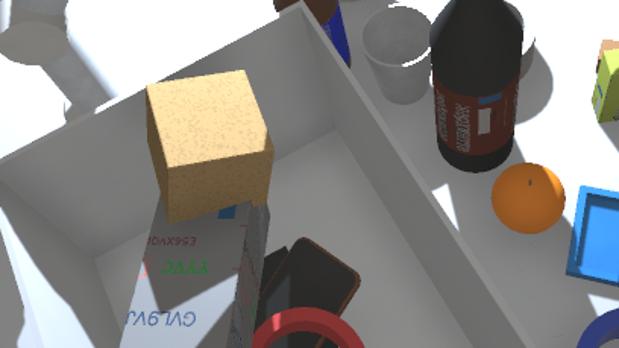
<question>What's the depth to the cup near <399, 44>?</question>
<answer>Around 33.8 in.</answer>
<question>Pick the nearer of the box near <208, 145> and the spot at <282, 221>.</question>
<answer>The box near <208, 145> is closer.</answer>
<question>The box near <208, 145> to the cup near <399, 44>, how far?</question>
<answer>Best guess: 13.0 in.</answer>
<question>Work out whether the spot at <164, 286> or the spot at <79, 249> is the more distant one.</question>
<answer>I think the spot at <79, 249>.</answer>
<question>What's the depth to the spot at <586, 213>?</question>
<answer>It's 30.7 in away.</answer>
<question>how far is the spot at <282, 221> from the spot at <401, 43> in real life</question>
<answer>It's about 8.9 in.</answer>
